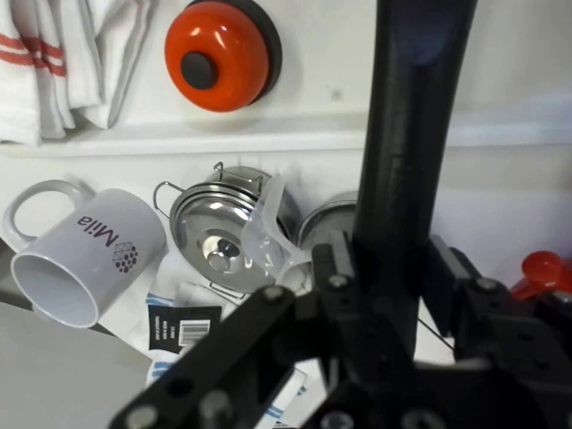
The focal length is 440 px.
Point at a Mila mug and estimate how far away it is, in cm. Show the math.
Position in the image: (106, 244)
Edge pixels: (24, 294), (123, 190)
Size in pixels = √((123 − 24)² + (294 − 190)²) = 144 px
True size ≈ 11.4 cm
Distance = focal length × true size ÷ size in pixels = 440 × 11.4 ÷ 144 = 34.8 cm
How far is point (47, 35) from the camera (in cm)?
27.3
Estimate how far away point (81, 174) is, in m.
0.39
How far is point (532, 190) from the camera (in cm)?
27.1
